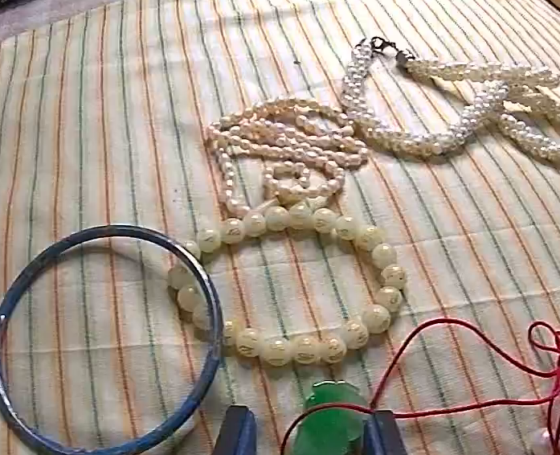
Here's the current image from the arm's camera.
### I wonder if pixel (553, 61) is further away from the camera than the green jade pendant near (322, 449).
yes

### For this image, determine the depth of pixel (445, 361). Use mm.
131 mm

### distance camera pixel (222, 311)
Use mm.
140 mm

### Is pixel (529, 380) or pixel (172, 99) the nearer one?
pixel (529, 380)

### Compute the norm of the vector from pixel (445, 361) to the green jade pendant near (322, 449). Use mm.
44 mm

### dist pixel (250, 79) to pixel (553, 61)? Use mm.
164 mm

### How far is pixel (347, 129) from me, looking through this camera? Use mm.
184 mm

